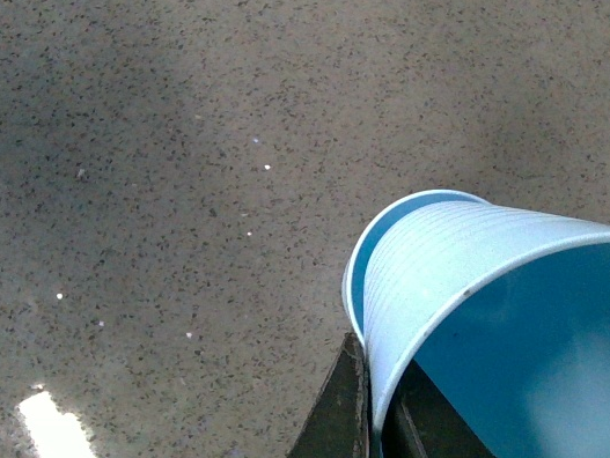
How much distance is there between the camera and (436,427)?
68 millimetres

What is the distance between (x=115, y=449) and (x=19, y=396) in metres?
0.052

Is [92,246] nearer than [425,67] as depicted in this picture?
Yes

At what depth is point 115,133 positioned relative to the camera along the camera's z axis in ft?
0.816

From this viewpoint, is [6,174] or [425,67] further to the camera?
[425,67]

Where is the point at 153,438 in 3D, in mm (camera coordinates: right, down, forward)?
(-75, 104, 228)

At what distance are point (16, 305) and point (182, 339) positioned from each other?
81mm

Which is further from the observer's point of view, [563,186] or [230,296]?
[563,186]

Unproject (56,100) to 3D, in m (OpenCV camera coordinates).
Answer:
(-0.129, -0.067, 0.248)

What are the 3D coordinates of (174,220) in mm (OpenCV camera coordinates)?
(-68, -4, 245)

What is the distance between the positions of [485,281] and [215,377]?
0.192 metres

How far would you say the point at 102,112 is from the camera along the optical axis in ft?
0.819

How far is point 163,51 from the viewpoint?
258 mm

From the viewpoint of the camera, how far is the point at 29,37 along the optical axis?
0.826 ft

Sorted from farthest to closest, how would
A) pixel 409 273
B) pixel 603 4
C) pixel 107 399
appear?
pixel 603 4
pixel 107 399
pixel 409 273

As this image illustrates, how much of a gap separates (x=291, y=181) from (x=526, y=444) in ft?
0.560

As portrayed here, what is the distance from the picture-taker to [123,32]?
0.257m

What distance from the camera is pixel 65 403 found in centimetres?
22.6

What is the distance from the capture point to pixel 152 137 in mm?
251

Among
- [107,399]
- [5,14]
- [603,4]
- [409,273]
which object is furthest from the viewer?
[603,4]

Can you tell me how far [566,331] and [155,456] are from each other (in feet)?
0.643

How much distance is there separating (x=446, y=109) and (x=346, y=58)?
0.216ft

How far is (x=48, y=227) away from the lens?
238 millimetres
